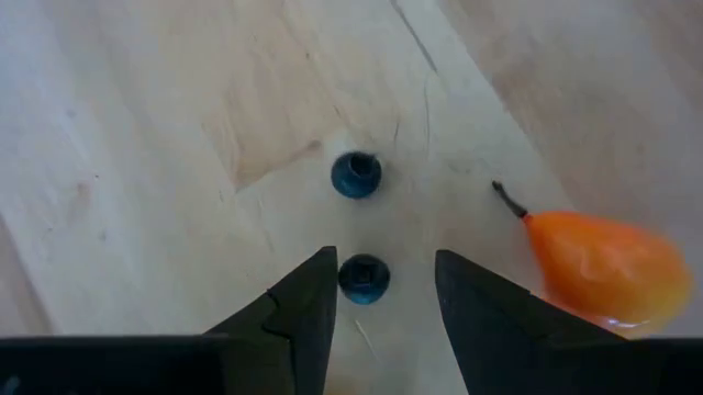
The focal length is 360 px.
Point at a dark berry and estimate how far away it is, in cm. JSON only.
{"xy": [363, 277], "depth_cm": 10.7}
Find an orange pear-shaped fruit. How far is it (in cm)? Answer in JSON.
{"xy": [610, 269], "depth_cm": 8.2}
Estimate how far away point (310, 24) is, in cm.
12.1
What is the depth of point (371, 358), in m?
0.112
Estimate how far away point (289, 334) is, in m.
0.059
